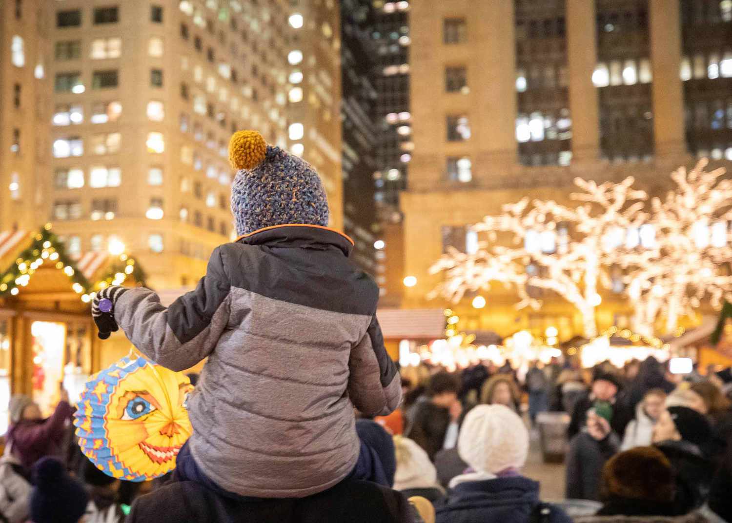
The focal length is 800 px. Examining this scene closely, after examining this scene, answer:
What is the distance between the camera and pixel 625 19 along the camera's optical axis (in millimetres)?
56125

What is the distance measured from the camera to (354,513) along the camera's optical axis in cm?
222

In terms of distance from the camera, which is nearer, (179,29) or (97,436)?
(97,436)

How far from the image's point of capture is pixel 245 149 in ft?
7.29

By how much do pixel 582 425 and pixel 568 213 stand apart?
98.6ft

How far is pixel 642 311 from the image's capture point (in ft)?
142

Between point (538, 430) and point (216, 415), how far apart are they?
46.9 ft

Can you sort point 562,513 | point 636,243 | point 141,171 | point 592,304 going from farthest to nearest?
point 141,171, point 636,243, point 592,304, point 562,513

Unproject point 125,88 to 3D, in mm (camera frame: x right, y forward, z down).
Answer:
(-21729, 72562, -15609)

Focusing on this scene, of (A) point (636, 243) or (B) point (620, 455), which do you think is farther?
(A) point (636, 243)

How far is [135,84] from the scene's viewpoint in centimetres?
7225

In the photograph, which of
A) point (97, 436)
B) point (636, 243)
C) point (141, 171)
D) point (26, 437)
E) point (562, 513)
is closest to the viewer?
point (97, 436)

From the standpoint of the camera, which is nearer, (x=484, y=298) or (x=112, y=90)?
(x=484, y=298)

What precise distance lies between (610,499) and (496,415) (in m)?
0.65

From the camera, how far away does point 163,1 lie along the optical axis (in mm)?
73938

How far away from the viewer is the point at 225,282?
210 cm

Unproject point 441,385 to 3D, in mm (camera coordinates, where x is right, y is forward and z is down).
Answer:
(801, 8492, 1306)

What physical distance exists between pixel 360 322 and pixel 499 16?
5480cm

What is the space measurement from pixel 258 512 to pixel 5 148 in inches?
2626

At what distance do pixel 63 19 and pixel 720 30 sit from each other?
5690 cm

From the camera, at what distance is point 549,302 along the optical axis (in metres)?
51.1

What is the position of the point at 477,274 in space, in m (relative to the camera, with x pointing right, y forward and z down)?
(6.87, 49.78, 0.83)

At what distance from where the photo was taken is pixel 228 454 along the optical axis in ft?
6.82
